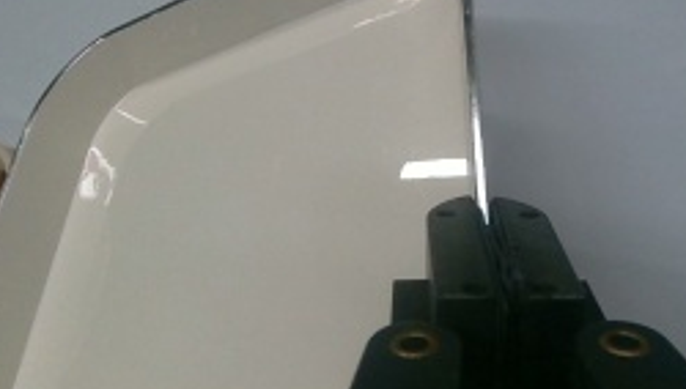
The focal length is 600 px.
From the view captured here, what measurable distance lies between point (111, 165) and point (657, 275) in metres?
0.179

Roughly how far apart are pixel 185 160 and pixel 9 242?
0.186ft

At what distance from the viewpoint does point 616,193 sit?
149mm

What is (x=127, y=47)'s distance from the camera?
8.81 inches

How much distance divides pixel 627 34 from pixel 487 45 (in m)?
0.044

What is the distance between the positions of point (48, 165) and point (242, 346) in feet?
0.340

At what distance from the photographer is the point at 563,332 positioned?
0.240 ft

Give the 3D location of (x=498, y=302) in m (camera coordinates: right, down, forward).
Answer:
(0.020, 0.014, 0.075)

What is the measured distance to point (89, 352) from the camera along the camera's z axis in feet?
0.590

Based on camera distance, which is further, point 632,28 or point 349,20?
point 349,20

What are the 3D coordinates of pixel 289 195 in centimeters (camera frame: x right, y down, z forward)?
(-1.5, 0.1, 18.0)

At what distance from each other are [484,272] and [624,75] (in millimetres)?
120

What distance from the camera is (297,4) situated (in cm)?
20.7

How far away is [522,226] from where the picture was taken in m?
0.092

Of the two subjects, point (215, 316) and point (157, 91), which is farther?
point (157, 91)

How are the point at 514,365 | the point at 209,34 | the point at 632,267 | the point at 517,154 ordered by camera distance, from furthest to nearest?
the point at 209,34 > the point at 517,154 > the point at 632,267 > the point at 514,365

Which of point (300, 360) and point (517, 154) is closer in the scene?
point (300, 360)

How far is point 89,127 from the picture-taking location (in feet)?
0.741

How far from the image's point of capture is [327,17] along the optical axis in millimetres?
207

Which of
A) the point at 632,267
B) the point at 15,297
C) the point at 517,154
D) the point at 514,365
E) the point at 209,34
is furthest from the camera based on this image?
the point at 209,34

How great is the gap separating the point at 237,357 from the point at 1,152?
12.1cm

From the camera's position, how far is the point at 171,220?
0.638ft

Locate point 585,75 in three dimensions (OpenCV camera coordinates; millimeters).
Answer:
(74, -37, 174)
